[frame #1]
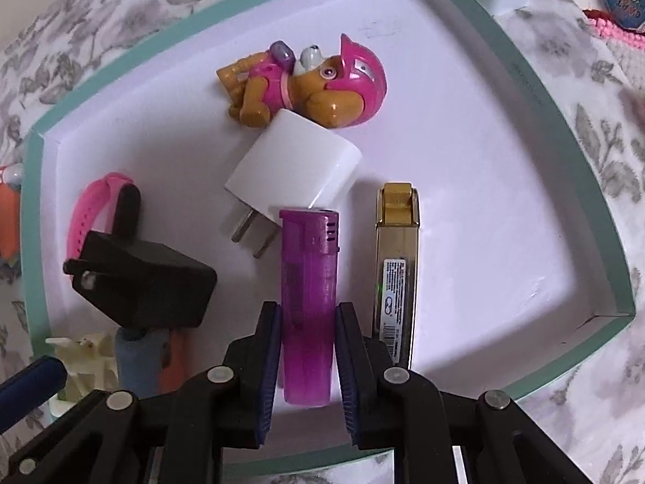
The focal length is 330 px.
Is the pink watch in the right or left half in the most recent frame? Left.
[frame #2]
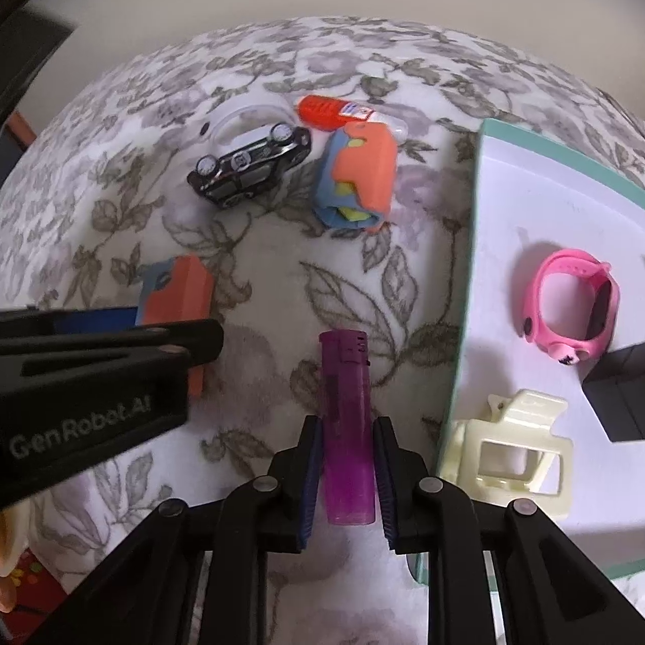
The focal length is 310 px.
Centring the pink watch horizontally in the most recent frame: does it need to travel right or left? Left.
